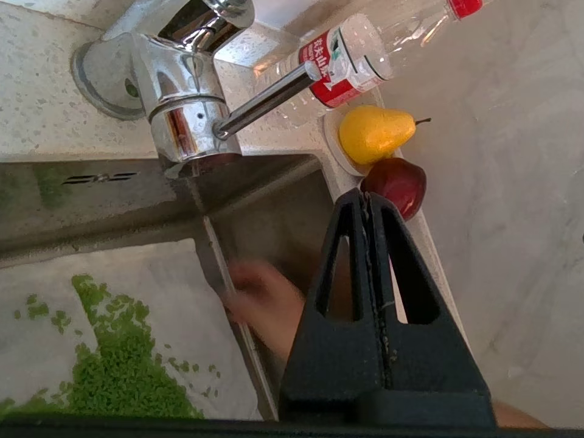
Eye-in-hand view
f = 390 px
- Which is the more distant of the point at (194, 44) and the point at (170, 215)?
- The point at (170, 215) is further away.
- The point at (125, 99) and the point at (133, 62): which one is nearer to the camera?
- The point at (133, 62), it seems.
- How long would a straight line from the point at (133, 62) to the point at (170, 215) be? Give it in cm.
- Just about 27.3 cm.
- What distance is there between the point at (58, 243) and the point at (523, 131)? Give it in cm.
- Around 51.6 cm, point to point.
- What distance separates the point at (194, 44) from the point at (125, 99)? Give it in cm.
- I get 6.8 cm.
